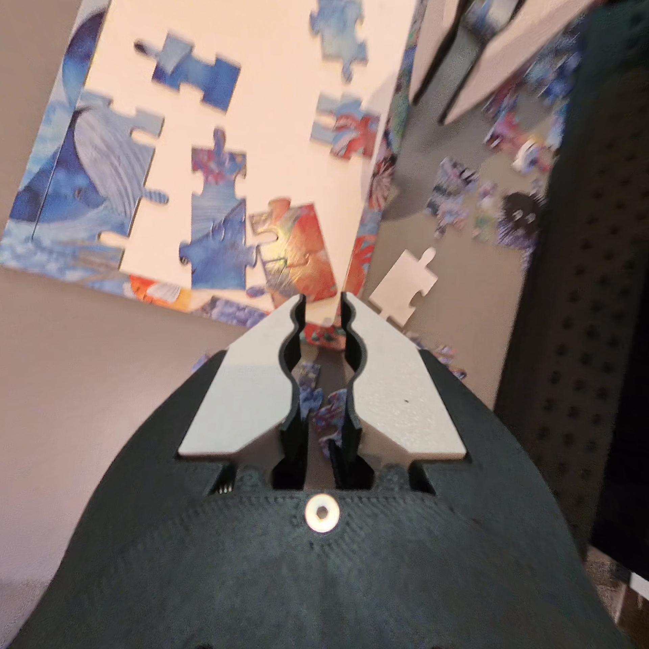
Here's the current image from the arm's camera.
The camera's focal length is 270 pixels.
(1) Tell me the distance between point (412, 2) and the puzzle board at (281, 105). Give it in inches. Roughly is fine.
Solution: Approximately 5 in
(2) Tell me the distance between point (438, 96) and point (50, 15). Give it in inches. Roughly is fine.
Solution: Approximately 10 in
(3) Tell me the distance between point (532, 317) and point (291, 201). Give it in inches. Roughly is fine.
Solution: Approximately 8 in
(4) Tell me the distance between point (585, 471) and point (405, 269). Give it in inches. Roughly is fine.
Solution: Approximately 8 in
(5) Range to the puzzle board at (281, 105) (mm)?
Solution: Approximately 189 mm
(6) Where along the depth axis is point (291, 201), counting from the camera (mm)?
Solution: Approximately 189 mm
